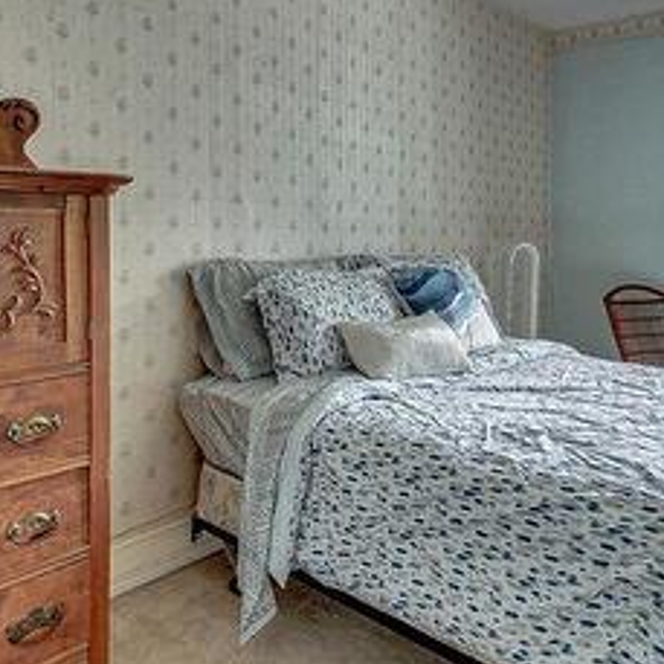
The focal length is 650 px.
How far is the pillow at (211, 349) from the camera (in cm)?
235.2
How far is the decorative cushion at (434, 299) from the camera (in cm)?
264.5
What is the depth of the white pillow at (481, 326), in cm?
270.1
